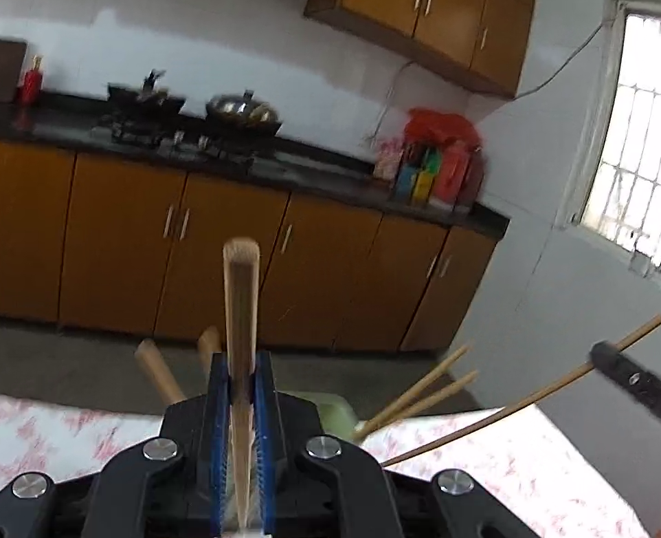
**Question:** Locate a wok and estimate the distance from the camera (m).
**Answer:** (244, 113), 1.46 m

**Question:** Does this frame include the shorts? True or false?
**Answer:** False

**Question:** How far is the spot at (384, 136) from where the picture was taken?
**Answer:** 2.16 m

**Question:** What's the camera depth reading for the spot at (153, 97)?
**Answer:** 1.25 m

